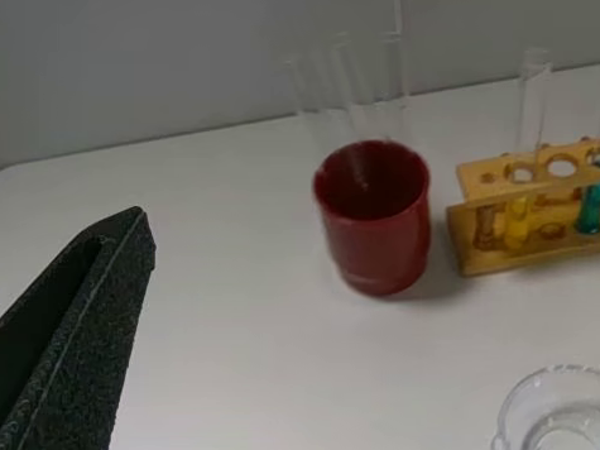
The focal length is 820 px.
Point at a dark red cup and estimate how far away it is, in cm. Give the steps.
Location: (369, 182)
Opposite edges: (370, 140), (374, 294)
Span in the image = √((374 − 370)² + (294 − 140)²) = 154 px
Real span ≈ 11.2 cm
Depth = focal length × real span / span in the image = 820 × 11.2 / 154 = 59.6 cm
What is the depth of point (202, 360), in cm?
57.9
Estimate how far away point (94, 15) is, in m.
0.649
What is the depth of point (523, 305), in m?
0.586
